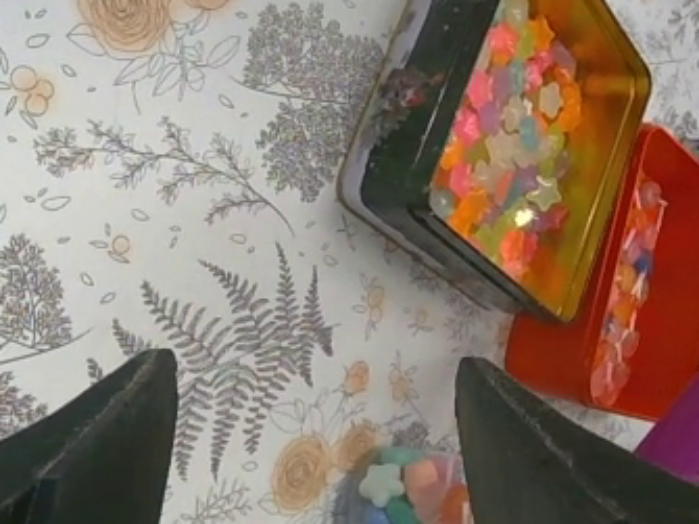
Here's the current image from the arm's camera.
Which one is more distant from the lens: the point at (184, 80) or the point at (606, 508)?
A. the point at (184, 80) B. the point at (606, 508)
A
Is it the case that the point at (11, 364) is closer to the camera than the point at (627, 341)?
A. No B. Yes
B
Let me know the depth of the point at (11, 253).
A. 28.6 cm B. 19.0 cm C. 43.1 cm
A
